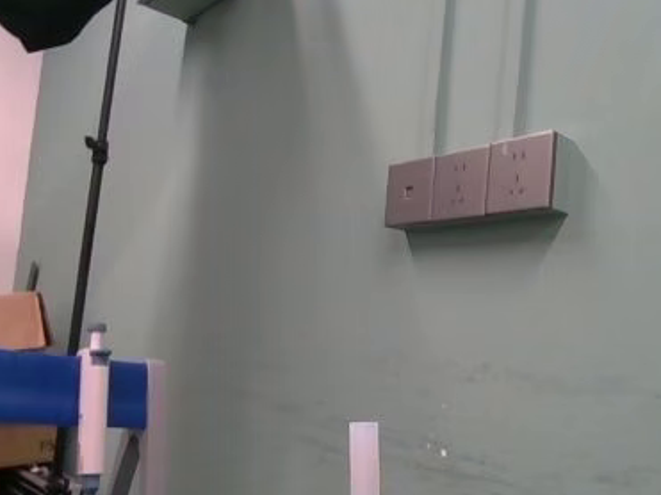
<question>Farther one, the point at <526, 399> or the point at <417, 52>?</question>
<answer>The point at <417, 52> is deeper.</answer>
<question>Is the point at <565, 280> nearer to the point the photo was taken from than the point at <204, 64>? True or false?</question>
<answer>True.</answer>
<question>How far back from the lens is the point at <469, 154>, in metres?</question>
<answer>0.861 meters, roughly.</answer>
